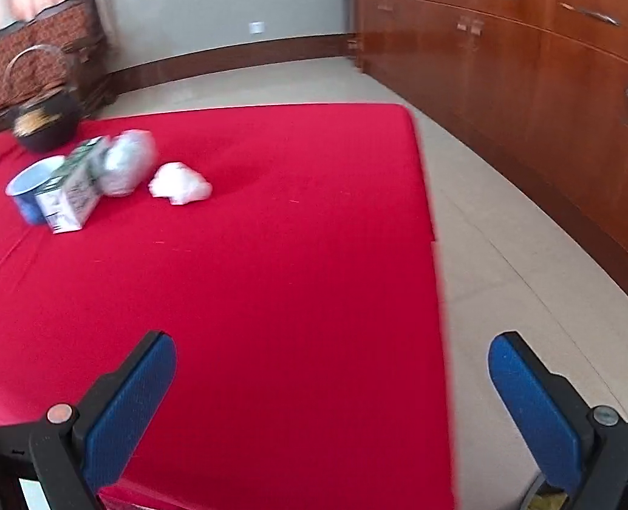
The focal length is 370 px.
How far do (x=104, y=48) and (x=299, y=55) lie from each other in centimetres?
147.9

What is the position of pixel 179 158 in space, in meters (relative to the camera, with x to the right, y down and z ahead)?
(-0.169, -0.118, 0.432)

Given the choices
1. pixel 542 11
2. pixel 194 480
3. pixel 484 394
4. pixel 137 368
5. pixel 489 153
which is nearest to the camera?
pixel 137 368

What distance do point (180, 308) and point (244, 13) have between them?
2.66 meters

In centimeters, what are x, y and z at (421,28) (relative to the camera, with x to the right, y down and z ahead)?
(47.7, -101.1, 139.6)

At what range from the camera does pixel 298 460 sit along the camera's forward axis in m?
0.17

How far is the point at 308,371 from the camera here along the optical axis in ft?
0.69

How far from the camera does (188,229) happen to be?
0.32 m

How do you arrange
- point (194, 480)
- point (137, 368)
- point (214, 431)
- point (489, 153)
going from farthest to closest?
point (489, 153) > point (214, 431) > point (194, 480) > point (137, 368)

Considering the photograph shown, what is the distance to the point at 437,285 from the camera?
10.08 inches

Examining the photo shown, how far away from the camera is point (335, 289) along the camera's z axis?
258 mm

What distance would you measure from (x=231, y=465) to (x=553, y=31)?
1162mm

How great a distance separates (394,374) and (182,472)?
0.433 ft

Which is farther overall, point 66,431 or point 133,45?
point 133,45

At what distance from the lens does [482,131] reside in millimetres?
1229

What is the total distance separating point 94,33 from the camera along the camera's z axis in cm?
191.9

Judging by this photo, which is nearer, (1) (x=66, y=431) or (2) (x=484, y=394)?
(1) (x=66, y=431)

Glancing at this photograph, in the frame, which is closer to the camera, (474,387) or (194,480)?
(194,480)

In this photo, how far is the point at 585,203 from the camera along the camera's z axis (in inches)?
32.84

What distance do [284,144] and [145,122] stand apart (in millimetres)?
288

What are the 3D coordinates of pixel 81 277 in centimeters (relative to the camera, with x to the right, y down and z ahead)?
(-20.5, 2.4, 28.4)

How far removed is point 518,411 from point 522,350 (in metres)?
0.02

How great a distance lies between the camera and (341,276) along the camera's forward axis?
0.27 meters
